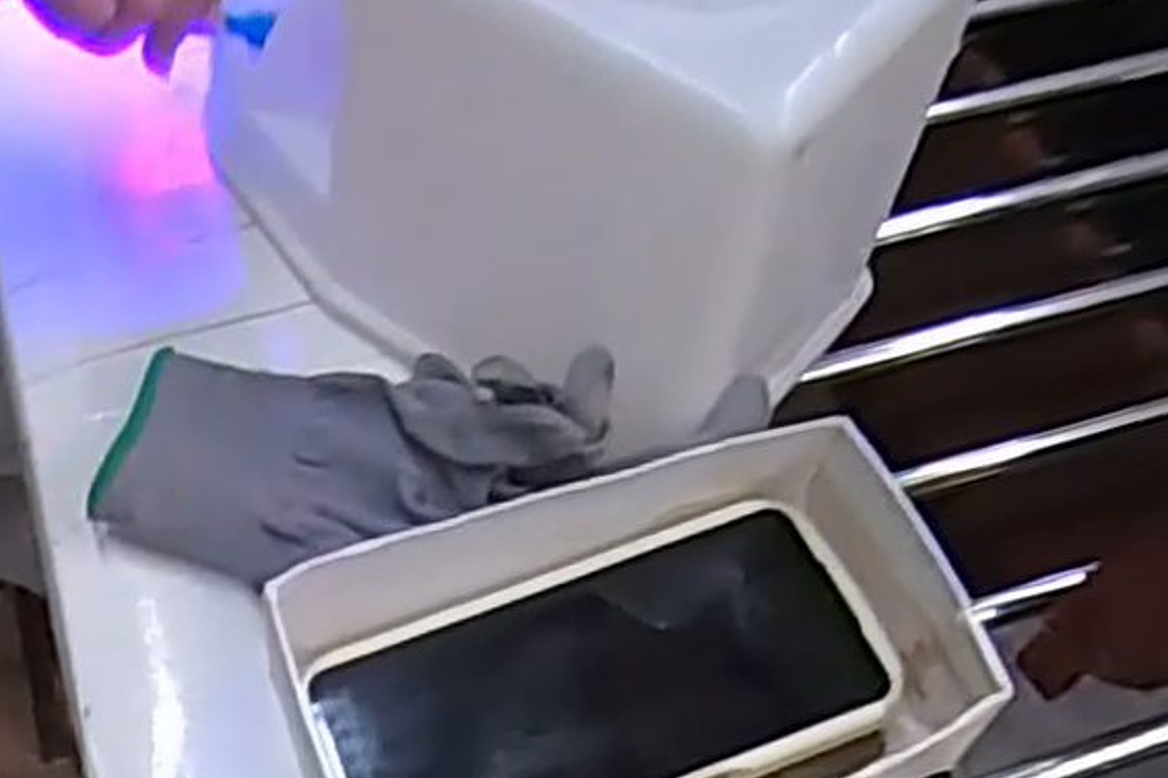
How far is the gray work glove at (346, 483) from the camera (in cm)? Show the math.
Endpoints: (99, 467), (598, 467)
Real size ≈ 15.8 cm
Apparent size = 598 - 99 = 499 px
Focal length ≈ 1510 px
Distance from the camera = focal length · real size / apparent size = 1510 · 15.8 / 499 = 47.8 cm
